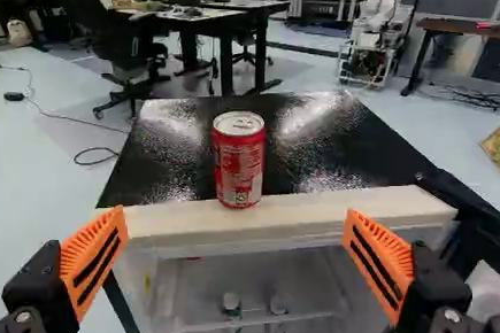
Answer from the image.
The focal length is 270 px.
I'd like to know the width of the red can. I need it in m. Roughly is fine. around 0.05 meters
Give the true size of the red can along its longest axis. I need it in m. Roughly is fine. around 0.11 meters
